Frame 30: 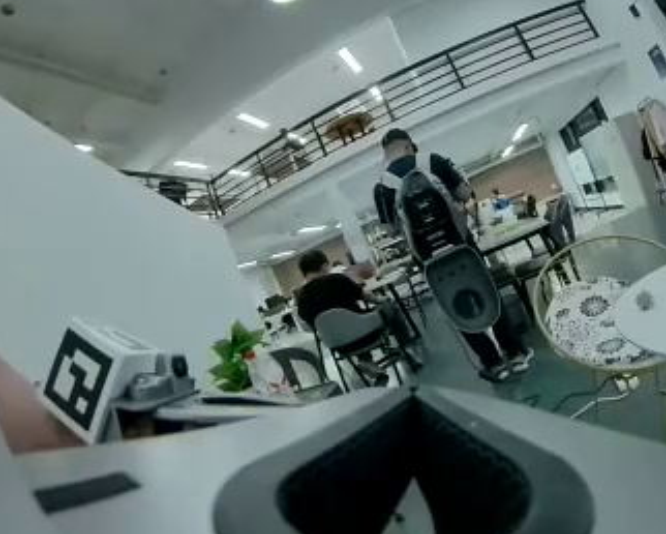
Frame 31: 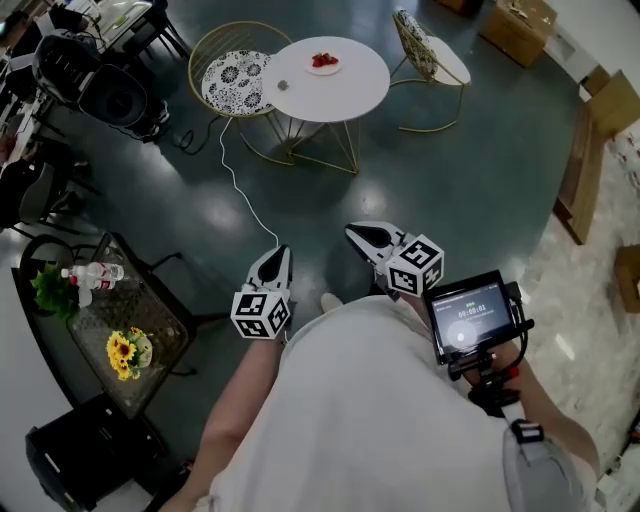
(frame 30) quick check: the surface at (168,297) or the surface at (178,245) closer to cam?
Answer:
Looking at the surface at (168,297) and the surface at (178,245), what sits nearer the lens is the surface at (168,297).
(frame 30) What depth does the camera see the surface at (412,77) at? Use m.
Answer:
The surface at (412,77) lies at roughly 4.47 m from the camera.
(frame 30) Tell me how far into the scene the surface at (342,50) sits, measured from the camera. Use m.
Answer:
The distance between the lens and the surface at (342,50) is 4.94 m.
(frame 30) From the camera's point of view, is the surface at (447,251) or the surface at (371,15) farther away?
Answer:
As for the surface at (371,15) and the surface at (447,251), the farther away is the surface at (371,15).
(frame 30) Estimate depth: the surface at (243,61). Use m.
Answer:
The camera is separated from the surface at (243,61) by 4.84 m.
